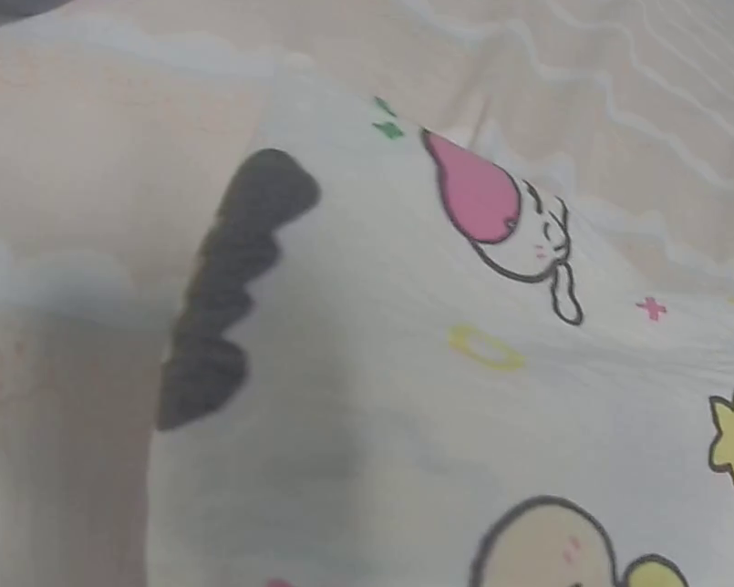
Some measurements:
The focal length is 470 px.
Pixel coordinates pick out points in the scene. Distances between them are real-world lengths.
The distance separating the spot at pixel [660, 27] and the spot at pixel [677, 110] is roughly 13.3 centimetres.
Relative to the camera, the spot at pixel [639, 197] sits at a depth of 17.7 centimetres.
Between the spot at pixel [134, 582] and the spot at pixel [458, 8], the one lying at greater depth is the spot at pixel [458, 8].
